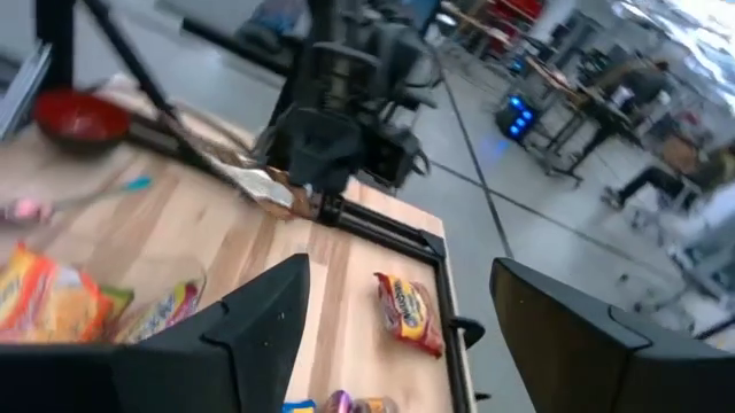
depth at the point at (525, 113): 532 cm
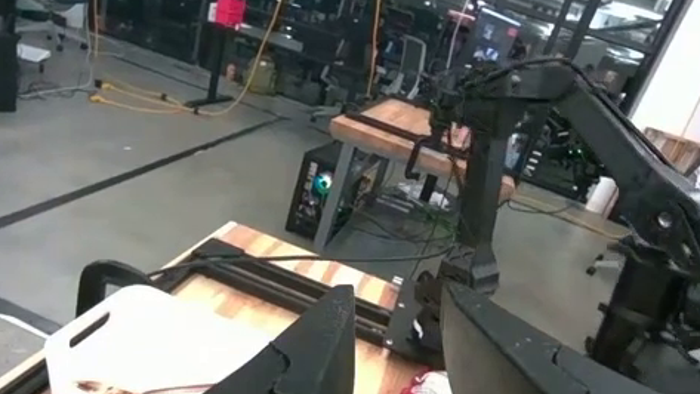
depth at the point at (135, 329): 50 cm
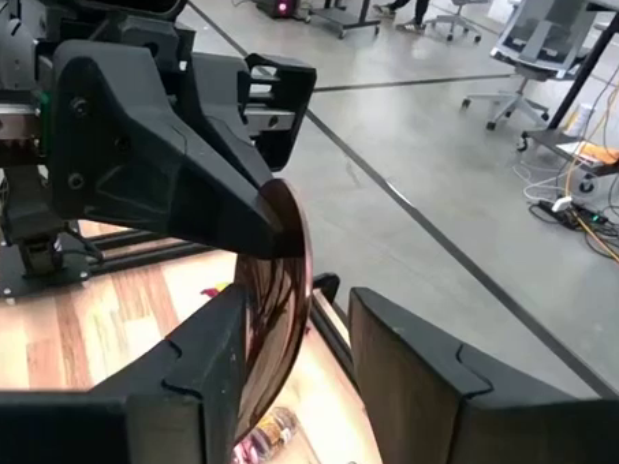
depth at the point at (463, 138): 344 cm
